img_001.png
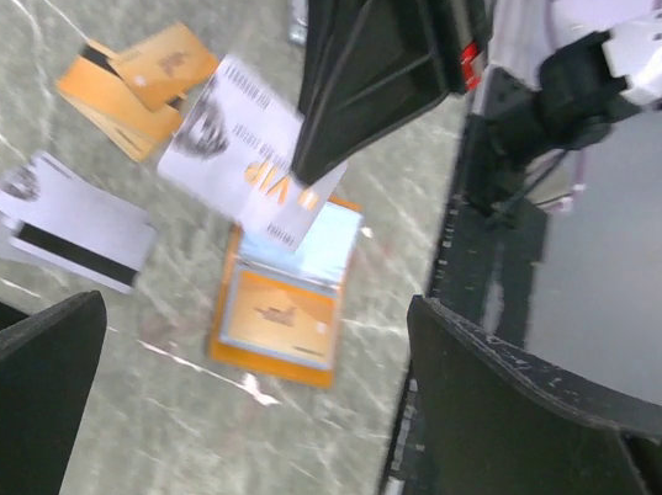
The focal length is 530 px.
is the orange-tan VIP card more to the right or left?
Left.

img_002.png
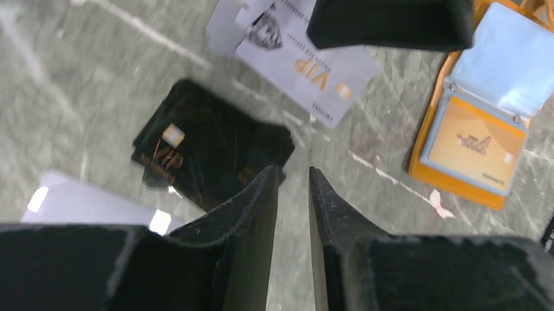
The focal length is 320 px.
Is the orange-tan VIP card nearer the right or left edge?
Right.

